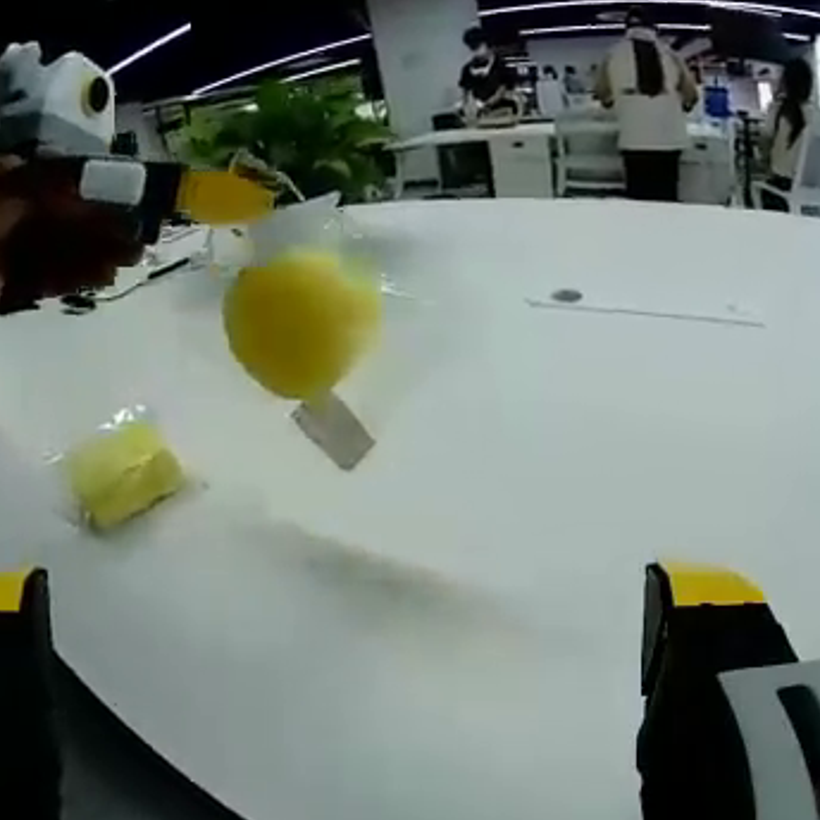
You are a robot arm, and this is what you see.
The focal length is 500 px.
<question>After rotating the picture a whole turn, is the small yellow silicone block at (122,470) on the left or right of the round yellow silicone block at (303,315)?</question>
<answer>left</answer>
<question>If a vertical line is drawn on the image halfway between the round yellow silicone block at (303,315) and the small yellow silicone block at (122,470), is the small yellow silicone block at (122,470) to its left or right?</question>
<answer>left</answer>
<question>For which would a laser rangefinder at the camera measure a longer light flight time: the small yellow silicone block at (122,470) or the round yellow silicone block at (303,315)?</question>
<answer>the small yellow silicone block</answer>
